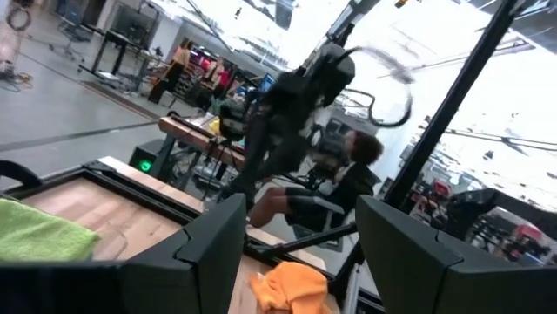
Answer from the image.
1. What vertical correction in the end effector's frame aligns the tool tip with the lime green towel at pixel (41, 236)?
Shift 17.2 centimetres down.
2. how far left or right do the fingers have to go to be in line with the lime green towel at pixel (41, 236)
Roughly 33.5 centimetres to the left.
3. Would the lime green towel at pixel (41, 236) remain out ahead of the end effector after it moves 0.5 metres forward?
no
